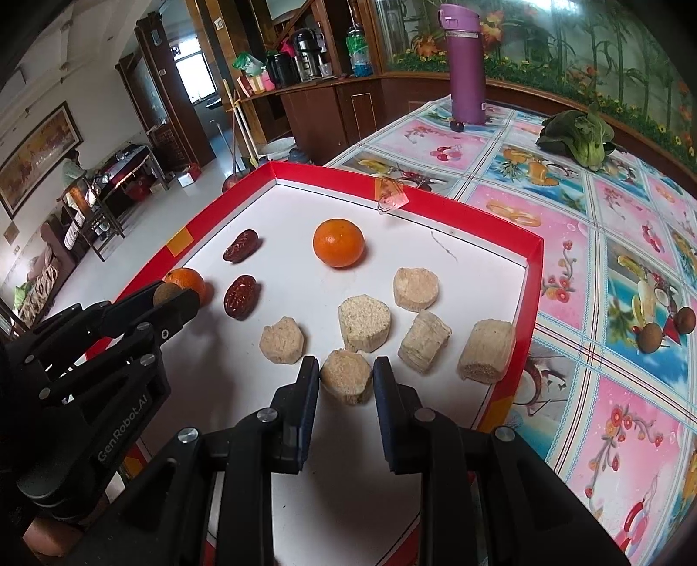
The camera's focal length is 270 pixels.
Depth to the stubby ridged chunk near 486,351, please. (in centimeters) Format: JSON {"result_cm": 11.0}
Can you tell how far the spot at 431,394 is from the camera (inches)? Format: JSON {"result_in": 4.8}
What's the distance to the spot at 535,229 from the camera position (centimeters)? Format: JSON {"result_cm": 18.3}
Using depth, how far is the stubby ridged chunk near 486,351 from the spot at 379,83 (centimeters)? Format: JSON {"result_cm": 144.9}
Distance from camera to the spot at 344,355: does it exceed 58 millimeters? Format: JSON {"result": true}
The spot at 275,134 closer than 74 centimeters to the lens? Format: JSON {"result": false}
